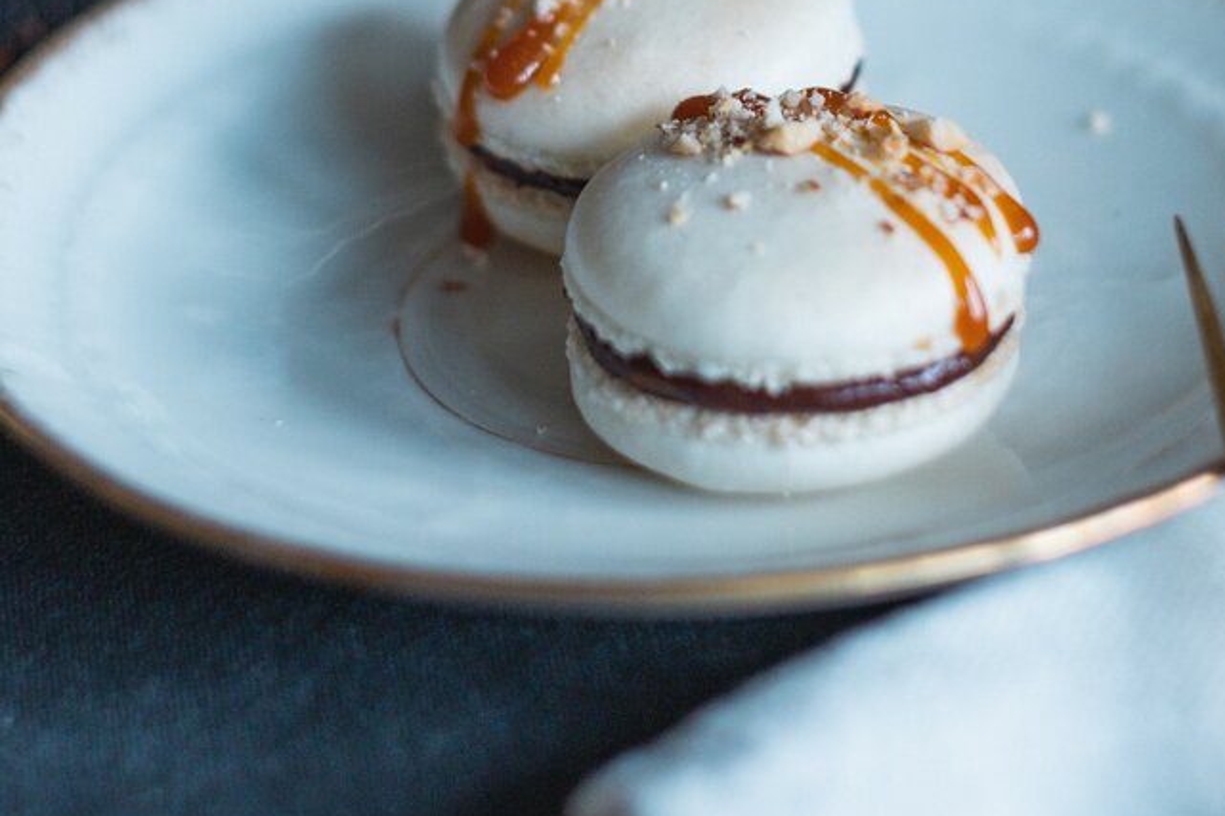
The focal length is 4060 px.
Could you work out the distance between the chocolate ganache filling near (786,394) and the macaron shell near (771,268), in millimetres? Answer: ~12 millimetres
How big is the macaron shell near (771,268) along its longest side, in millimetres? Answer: ~44 millimetres
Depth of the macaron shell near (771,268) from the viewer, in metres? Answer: ~0.388 metres
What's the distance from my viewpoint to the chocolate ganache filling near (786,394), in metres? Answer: ~0.387 metres
